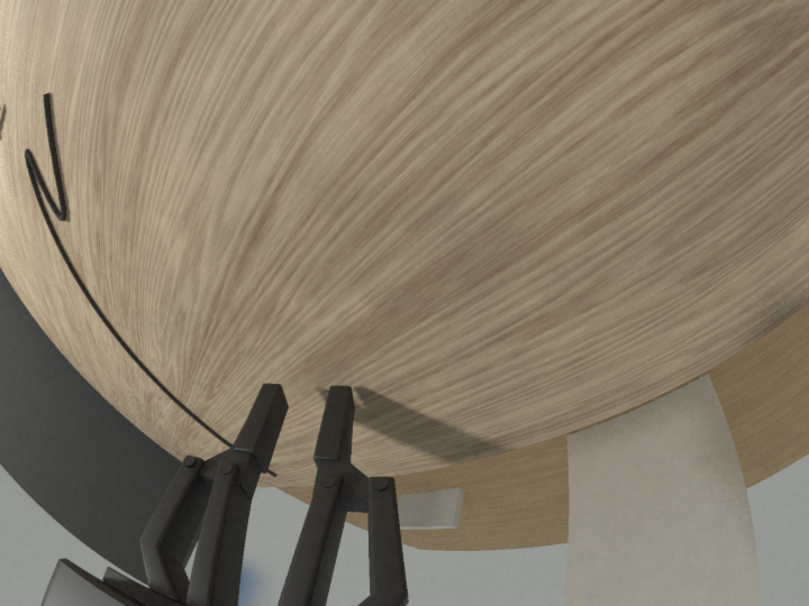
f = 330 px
> How far is the surface at <216, 433> displaced sideways from the gripper fingers, in millimeters?
Should be 122 mm to the left.
> What is the separation between the fingertips and the surface at <89, 172>, in millimeters?
That's about 145 mm.
> Distance from the jaw tips to the surface at <145, 226> along the approach axis, in millimeters?
11 mm more.
> on the wrist cam picture how far up or down is the surface at <145, 226> from where the fingers aim
I need it in millimeters.
72 mm up.
> How far forward of the tool tip is the surface at <216, 433>, along the tool axis, in millimeters?
60 mm along the approach axis.
